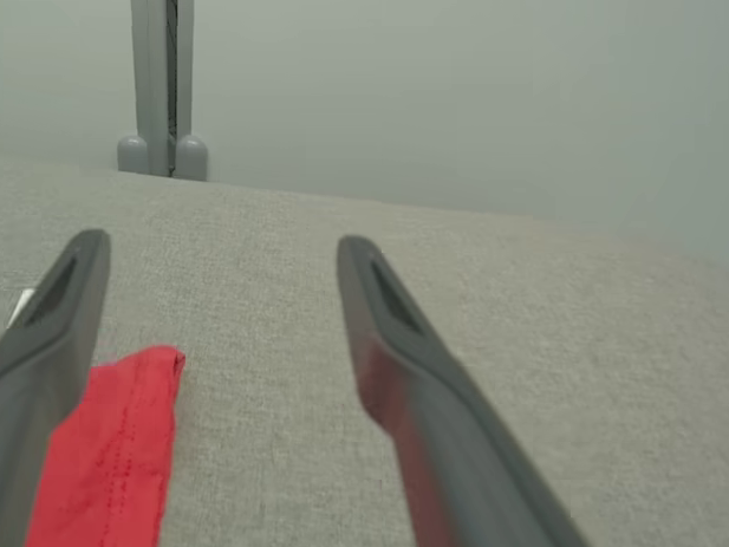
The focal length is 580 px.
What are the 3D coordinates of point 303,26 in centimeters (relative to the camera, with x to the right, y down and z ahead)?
(-6.1, -25.7, 58.2)

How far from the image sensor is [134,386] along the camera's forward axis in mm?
211

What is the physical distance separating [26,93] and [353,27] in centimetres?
38.2

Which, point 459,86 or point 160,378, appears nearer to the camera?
point 160,378

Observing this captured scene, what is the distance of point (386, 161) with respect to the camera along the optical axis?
68.8 cm

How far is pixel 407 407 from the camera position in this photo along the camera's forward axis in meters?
0.081

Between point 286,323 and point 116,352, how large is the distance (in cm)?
8.2

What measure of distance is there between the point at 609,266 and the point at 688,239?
0.432 metres

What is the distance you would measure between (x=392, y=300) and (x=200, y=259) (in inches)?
9.15

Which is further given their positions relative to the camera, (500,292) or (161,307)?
(500,292)

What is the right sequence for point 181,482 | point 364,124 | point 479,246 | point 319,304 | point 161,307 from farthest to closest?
1. point 364,124
2. point 479,246
3. point 319,304
4. point 161,307
5. point 181,482

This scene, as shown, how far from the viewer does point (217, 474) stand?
214 millimetres

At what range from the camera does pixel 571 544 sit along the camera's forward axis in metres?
0.067

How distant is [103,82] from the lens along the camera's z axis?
59.2cm

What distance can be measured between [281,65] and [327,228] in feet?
1.048

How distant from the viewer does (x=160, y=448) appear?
0.203 m

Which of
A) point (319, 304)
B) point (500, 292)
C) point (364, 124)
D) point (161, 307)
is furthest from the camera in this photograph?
point (364, 124)

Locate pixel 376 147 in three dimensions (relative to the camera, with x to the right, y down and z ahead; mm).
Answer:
(13, -146, 675)

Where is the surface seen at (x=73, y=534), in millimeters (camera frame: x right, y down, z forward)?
(-94, 87, 180)

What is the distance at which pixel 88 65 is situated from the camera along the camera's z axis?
57.8 cm

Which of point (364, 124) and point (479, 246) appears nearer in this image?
point (479, 246)

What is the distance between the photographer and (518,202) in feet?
2.384
